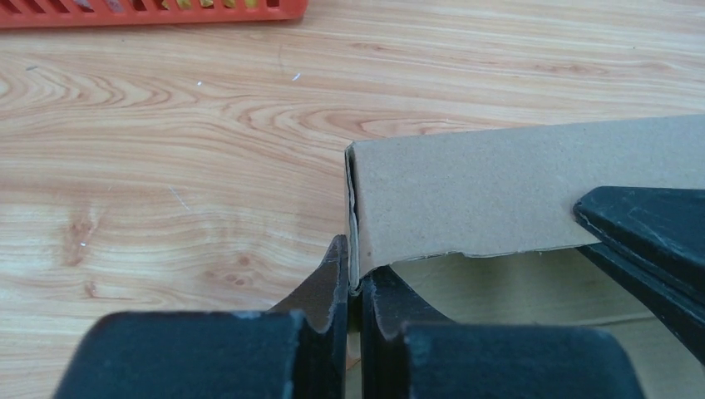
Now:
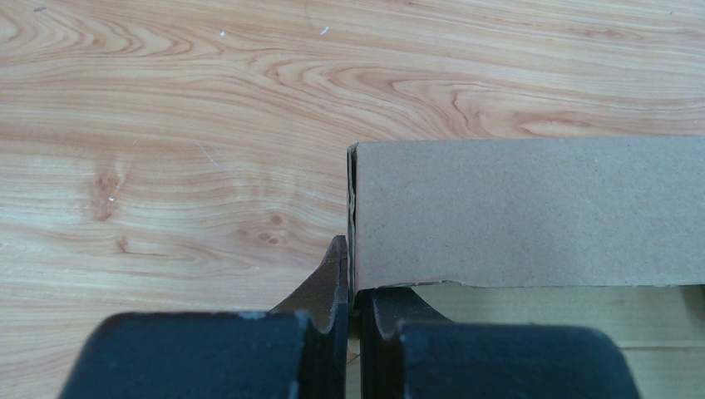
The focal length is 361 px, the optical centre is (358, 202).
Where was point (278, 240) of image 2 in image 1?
[244, 281]
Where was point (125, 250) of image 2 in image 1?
[93, 295]
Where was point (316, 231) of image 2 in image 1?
[283, 271]
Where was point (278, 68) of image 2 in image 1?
[251, 113]
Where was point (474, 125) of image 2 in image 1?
hidden
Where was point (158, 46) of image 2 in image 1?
[138, 97]
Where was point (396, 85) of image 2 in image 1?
[365, 125]
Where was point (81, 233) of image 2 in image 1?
[51, 279]
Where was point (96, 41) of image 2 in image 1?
[81, 94]
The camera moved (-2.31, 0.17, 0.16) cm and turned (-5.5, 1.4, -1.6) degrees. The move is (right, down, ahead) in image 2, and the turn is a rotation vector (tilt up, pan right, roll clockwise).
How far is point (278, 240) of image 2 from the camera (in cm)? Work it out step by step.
In image 1: (244, 281)
Lens distortion: small
Without the rotation = (244, 281) rotated by (5.5, -1.4, 1.6) degrees = (234, 243)
Parallax in x = 234 − 278 = -44 px
Pixels from centre = 234 − 358 = -124 px
Depth = (focal length × move right − pixels from centre × move ahead) / parallax = (361 × (-2.31) − (-124) × 0.16) / (-44) = (-833.91 − (-19.84)) / (-44) = -814.07 / (-44) = 18.5 cm
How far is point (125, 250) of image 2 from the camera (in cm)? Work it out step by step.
In image 1: (93, 295)
Lens distortion: small
Without the rotation = (93, 295) rotated by (5.5, -1.4, 1.6) degrees = (82, 253)
Parallax in x = 82 − 125 = -43 px
Pixels from centre = 82 − 358 = -276 px
Depth = (focal length × move right − pixels from centre × move ahead) / parallax = (361 × (-2.31) − (-276) × 0.16) / (-43) = (-833.91 − (-44.16)) / (-43) = -789.75 / (-43) = 18.4 cm
